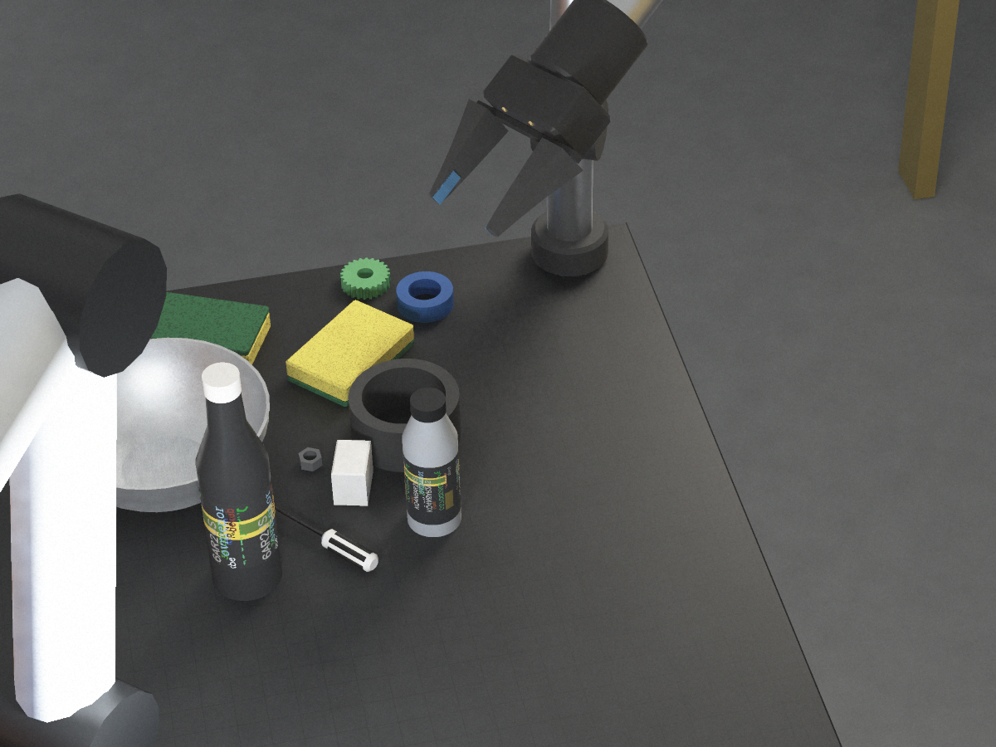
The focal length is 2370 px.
| distance from the bottle located at <431, 466> to the screwdriver located at <342, 546> | 0.11 m |
| the bottle located at <431, 466> z-depth | 2.01 m |
| the screwdriver located at <342, 546> distance from viewpoint | 2.03 m |
| the surface at <791, 504> camera depth | 3.40 m |
